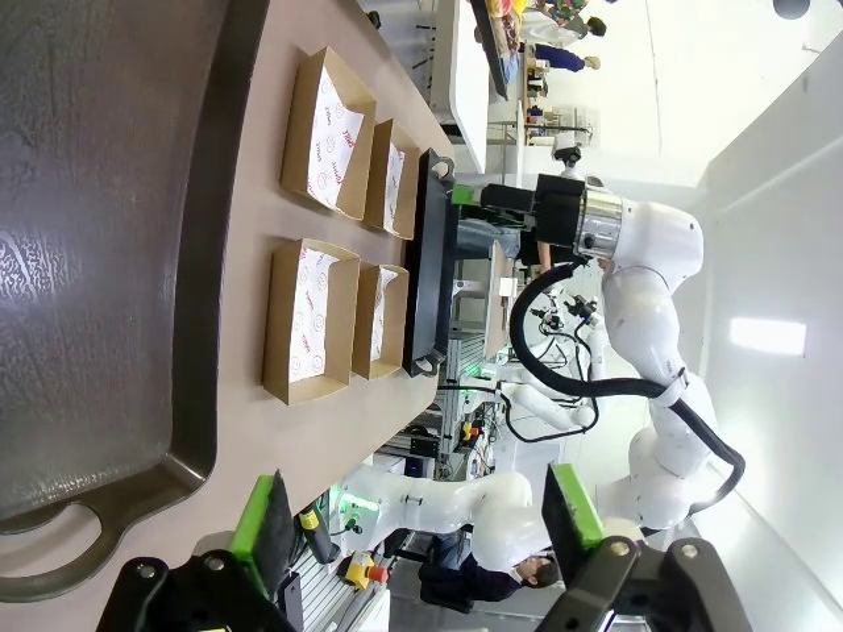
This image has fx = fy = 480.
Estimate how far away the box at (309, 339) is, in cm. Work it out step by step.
Actual span ≈ 15.7 cm
Opposite edges: (304, 400), (317, 242)
Span in pixels = √((317 - 304)² + (400 - 242)²) = 159 px
Depth = focal length · actual span / span in pixels = 480 · 15.7 / 159 = 47.4 cm
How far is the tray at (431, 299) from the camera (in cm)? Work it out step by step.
Actual span ≈ 40.8 cm
Opposite edges: (422, 373), (437, 154)
Span in pixels = √((437 - 422)² + (373 - 154)²) = 220 px
Depth = focal length · actual span / span in pixels = 480 · 40.8 / 220 = 89.0 cm
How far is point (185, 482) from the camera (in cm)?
27.1
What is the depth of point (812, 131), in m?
2.073
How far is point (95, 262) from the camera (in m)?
0.214
